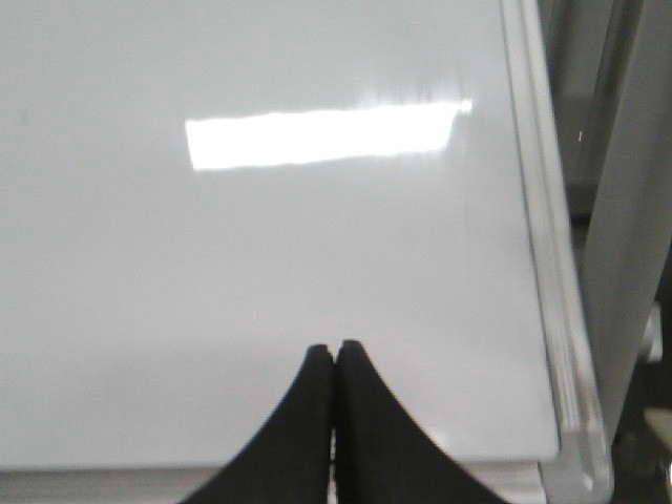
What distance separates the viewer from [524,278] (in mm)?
249

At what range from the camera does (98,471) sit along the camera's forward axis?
0.210m

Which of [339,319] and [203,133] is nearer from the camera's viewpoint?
[339,319]

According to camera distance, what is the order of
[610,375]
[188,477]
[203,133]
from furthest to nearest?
[203,133]
[610,375]
[188,477]

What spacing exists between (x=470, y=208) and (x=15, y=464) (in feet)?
0.751

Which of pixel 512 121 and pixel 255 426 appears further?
pixel 512 121

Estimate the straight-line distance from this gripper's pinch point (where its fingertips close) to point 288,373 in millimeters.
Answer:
116

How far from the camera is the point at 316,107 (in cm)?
27.1

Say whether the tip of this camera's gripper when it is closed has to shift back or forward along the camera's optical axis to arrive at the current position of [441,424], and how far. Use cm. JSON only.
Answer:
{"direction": "forward", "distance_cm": 10.7}

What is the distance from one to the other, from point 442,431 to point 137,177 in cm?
18.5

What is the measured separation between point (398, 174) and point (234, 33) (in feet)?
0.388

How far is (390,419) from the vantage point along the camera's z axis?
0.082 metres

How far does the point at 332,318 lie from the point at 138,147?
5.06 inches

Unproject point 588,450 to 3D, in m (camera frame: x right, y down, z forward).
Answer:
(0.106, 0.089, 0.221)

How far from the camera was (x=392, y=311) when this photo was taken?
9.45 inches

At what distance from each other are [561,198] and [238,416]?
18.6cm

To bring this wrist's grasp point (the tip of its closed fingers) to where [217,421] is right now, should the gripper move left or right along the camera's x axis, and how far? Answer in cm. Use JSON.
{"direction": "left", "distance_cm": 5.2}

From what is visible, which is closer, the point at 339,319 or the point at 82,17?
the point at 339,319

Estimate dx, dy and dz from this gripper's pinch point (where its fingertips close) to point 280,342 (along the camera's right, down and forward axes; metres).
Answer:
(-0.027, 0.014, 0.114)

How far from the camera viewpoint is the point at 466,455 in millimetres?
221

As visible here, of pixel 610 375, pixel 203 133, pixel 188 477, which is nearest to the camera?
pixel 188 477

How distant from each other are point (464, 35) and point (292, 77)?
0.326ft

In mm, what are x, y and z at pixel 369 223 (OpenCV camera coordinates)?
(14, -9, 253)

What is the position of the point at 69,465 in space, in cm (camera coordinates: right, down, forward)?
(-10.9, 9.1, 20.9)

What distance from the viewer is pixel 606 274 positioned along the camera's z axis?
236 millimetres

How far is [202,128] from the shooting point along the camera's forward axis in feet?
0.862

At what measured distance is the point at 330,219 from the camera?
0.827ft
